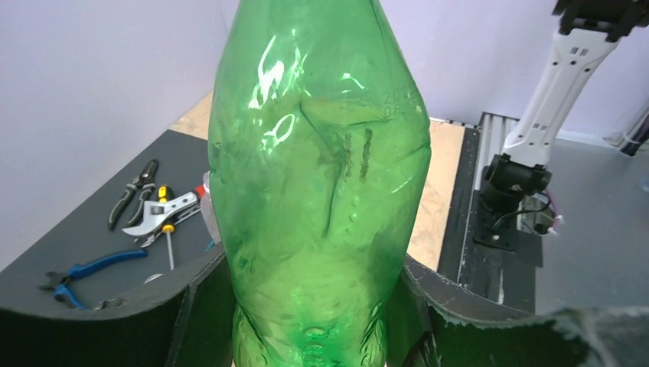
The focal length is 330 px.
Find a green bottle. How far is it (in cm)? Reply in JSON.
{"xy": [321, 138], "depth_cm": 7.7}
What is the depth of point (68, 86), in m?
0.589
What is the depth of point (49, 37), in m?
0.541
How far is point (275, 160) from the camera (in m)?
0.078
